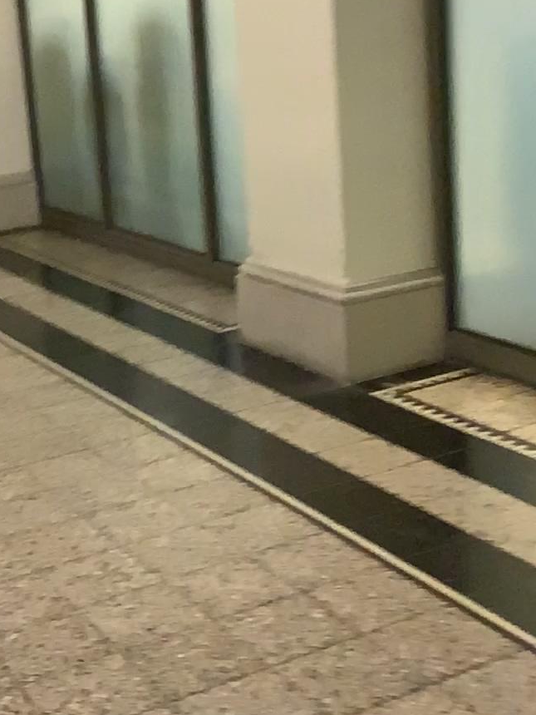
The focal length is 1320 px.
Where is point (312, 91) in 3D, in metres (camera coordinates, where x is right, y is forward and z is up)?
(0.13, 3.86, 0.78)

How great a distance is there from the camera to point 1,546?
2.91 meters

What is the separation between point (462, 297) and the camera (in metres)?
4.19

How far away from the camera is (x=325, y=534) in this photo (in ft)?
9.61

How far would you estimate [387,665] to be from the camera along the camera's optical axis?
241 centimetres

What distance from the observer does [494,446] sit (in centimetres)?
337

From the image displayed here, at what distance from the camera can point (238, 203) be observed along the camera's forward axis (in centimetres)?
461

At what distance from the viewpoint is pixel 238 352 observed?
4.28 meters

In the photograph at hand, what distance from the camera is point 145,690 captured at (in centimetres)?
234

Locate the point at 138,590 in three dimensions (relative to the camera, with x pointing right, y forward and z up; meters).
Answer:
(-0.26, 2.70, -0.46)

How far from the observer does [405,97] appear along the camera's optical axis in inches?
155
